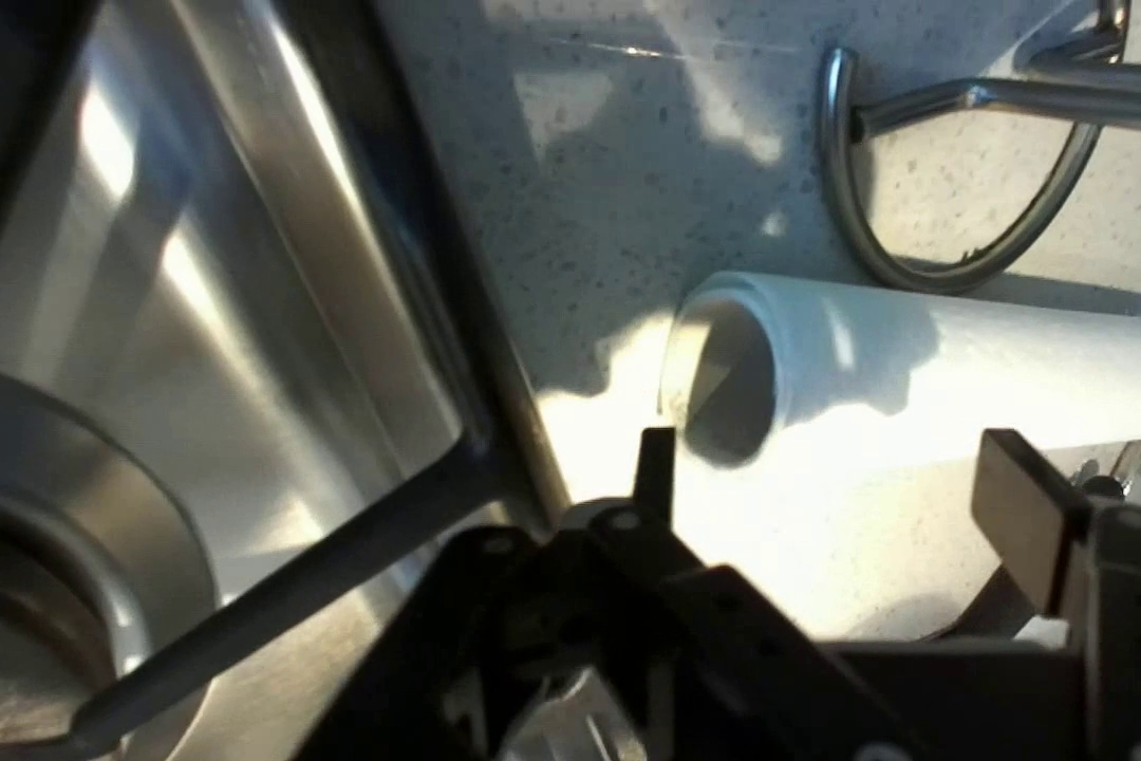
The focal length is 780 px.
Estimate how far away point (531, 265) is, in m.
0.177
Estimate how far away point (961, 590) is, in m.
0.370
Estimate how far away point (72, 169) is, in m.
0.134
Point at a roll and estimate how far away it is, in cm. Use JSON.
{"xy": [833, 378], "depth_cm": 17.9}
